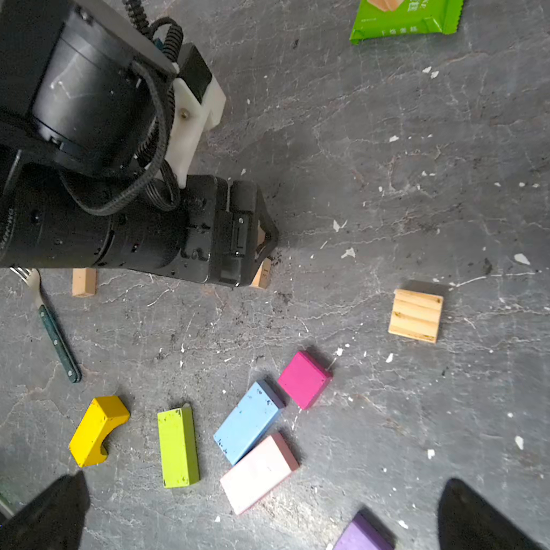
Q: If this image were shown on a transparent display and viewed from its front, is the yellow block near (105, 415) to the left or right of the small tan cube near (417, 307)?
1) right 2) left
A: 2) left
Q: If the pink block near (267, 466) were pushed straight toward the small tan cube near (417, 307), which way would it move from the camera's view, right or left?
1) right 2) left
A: 1) right
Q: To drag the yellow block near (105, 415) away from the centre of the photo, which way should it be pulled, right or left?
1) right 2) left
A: 2) left
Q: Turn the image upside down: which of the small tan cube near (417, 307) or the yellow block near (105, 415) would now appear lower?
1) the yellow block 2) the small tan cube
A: 2) the small tan cube
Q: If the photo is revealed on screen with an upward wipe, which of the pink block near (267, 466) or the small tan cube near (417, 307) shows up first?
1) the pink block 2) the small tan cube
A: 1) the pink block
